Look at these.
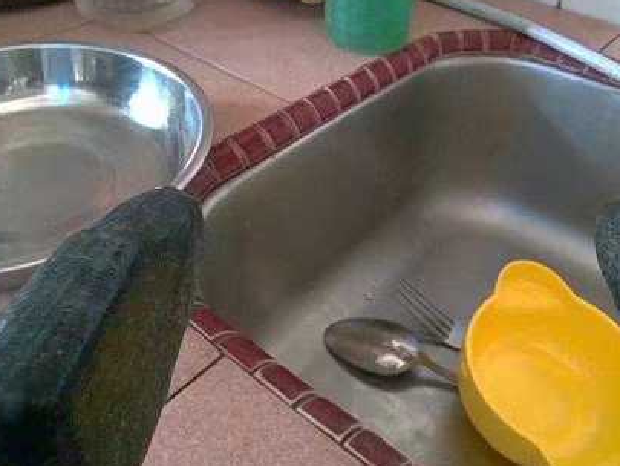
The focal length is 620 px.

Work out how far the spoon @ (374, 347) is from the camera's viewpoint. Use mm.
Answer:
Somewhere near 421 millimeters.
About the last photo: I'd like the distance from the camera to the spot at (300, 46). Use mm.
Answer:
It's roughly 417 millimeters from the lens.
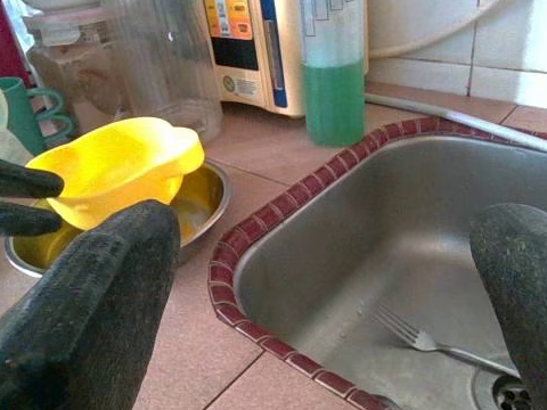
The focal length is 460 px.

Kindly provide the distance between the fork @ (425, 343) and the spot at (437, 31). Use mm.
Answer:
Just about 350 millimeters.
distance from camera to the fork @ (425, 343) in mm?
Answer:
Close to 440 millimeters.
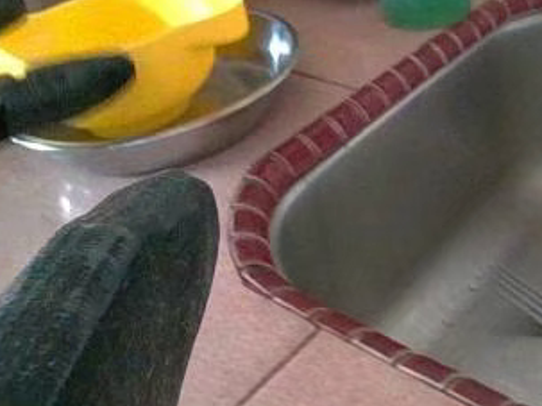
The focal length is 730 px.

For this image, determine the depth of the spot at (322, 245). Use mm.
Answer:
The depth is 377 millimeters.
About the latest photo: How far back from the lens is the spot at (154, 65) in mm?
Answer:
It's roughly 364 millimeters from the lens.
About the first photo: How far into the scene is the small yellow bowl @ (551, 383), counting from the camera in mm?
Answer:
About 392 millimeters.
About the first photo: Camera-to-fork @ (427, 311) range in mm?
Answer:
About 452 millimeters from the camera.
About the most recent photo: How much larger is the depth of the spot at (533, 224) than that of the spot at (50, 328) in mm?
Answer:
The gap is 434 millimeters.
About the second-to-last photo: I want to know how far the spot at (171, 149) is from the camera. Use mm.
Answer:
About 357 millimeters from the camera.
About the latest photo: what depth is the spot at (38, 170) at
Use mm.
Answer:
402 millimeters or so.
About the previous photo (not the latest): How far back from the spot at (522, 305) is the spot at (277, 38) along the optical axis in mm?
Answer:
The spot at (277, 38) sits 371 millimeters further back.
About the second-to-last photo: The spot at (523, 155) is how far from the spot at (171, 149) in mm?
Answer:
Approximately 326 millimeters.
